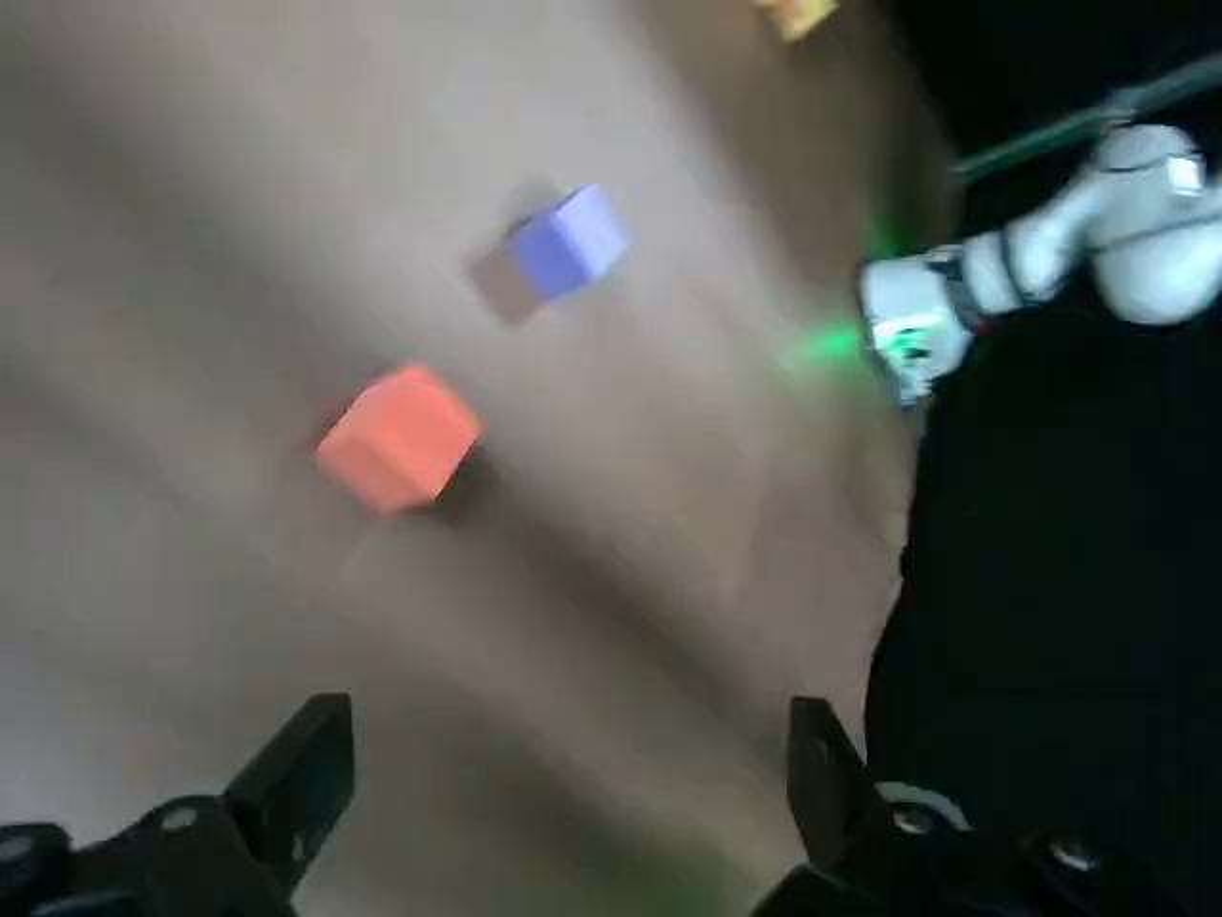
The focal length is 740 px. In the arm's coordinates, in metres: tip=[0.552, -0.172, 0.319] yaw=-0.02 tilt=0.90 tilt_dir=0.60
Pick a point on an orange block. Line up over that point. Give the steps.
Orange block: at (398, 436)
Spot straight below the gripper: (148, 724)
Offset right in the image ≈ 0.085 m
Offset up in the image ≈ 0.163 m
Image right, in the arm's axes = (cos(yaw), sin(yaw)) = (cos(-0.02), sin(-0.02)) = (1.000, -0.020)
Image up, in the arm's axes = (-sin(yaw), cos(yaw)) = (0.020, 1.000)
Move = offset right × image right + offset up × image up = 0.085 × (1.000, -0.020) + 0.163 × (0.020, 1.000) = (0.088, 0.161) m
Goal = tip + move = (0.552, -0.172) + (0.088, 0.161) = (0.640, -0.011) m
Distance to move = √(0.088² + 0.161²) = 0.183 m
Already lined up (within 0.02 m)? 0.183 ≥ 0.02, so no
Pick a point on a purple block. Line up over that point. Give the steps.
Purple block: at (568, 241)
Spot straight below the gripper: (148, 724)
Offset right in the image ≈ 0.166 m
Offset up in the image ≈ 0.315 m
Image right, in the arm's axes = (cos(yaw), sin(yaw)) = (cos(-0.02), sin(-0.02)) = (1.000, -0.020)
Image up, in the arm's axes = (-sin(yaw), cos(yaw)) = (0.020, 1.000)
Move = offset right × image right + offset up × image up = 0.166 × (1.000, -0.020) + 0.315 × (0.020, 1.000) = (0.172, 0.312) m
Goal = tip + move = (0.552, -0.172) + (0.172, 0.312) = (0.724, 0.140) m
Distance to move = √(0.172² + 0.312²) = 0.356 m
Already lined up (within 0.02 m)? 0.356 ≥ 0.02, so no
